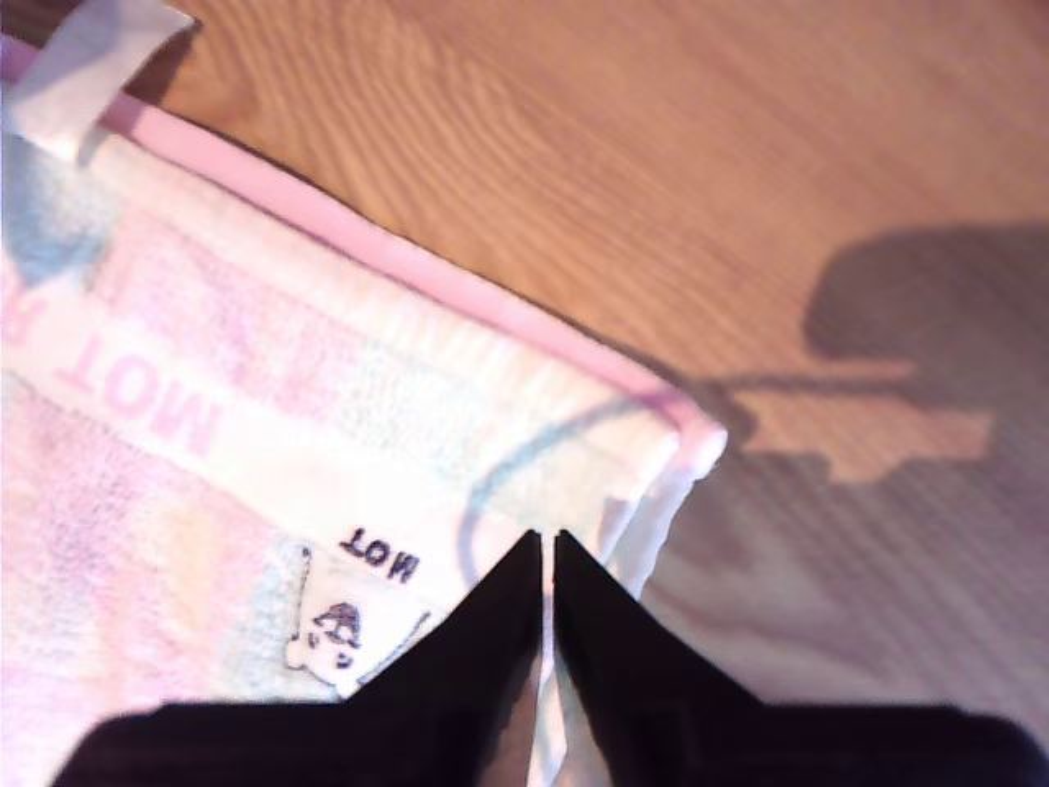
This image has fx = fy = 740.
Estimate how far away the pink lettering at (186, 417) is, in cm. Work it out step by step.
Actual size: about 1.5 cm
Opposite edges: (161, 404), (214, 431)
Size in pixels = sqrt((214 - 161)^2 + (431 - 404)^2) = 59 px
Distance = focal length * actual size / size in pixels = 740 * 1.5 / 59 = 18.8 cm
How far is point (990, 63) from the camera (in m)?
0.156
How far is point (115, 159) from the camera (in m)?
0.188
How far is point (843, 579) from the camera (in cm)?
16.0
